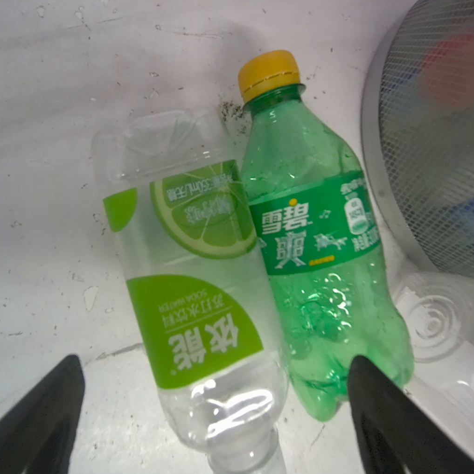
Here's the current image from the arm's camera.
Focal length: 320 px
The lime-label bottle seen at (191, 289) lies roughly 3.2 cm from the fingertips.
